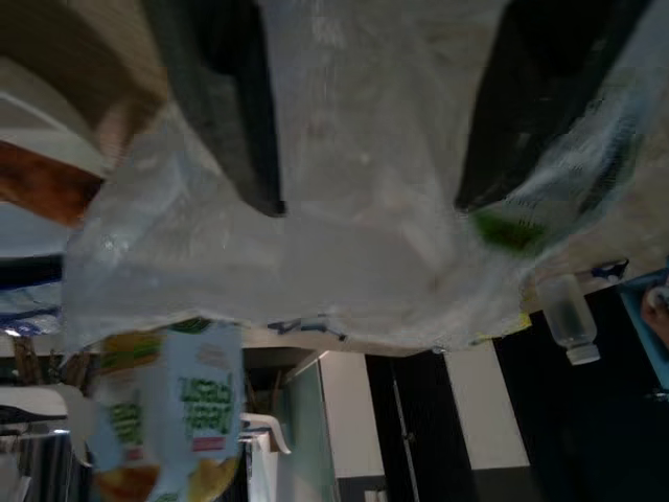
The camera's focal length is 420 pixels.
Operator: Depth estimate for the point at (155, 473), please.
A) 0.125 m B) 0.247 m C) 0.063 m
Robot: B
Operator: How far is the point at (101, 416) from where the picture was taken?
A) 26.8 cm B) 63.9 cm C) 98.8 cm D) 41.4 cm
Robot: A
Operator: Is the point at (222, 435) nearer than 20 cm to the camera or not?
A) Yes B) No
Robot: B
